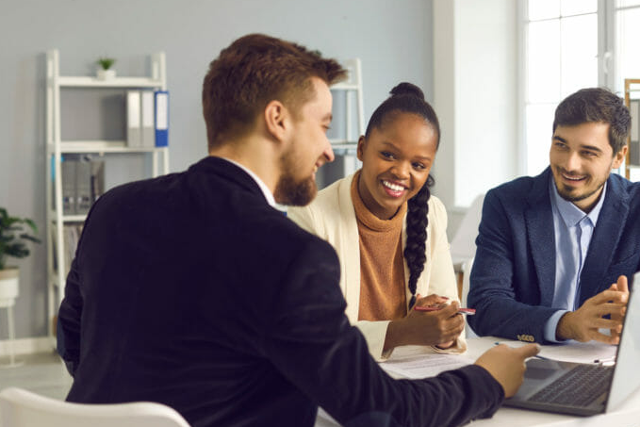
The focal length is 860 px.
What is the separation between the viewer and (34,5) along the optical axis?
4744 mm

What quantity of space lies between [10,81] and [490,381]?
4.05 meters

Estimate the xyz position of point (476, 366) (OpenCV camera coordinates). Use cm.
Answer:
(25, 24, 136)

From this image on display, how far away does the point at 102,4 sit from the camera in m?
4.88

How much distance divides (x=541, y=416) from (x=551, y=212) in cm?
94

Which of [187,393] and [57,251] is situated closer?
[187,393]

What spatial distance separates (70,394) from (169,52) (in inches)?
157

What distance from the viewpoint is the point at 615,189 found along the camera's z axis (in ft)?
7.22

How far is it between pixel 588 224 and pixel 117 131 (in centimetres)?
335

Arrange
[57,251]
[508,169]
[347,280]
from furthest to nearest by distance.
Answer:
[508,169]
[57,251]
[347,280]

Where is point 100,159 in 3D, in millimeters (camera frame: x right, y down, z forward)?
(-1248, -305, 4895)

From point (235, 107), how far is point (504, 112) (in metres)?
4.66

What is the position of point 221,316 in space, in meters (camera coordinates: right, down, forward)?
(-0.13, 0.14, 1.14)

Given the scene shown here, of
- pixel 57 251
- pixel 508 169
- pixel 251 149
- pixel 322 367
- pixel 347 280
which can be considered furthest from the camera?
pixel 508 169

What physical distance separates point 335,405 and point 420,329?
62cm

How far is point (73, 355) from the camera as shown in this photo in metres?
1.57

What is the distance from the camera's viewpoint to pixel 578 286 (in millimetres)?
2176

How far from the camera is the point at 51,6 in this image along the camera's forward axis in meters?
4.78

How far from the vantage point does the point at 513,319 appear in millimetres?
1970

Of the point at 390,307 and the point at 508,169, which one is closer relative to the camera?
the point at 390,307

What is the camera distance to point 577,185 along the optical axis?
215 cm

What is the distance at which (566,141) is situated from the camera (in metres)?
2.17
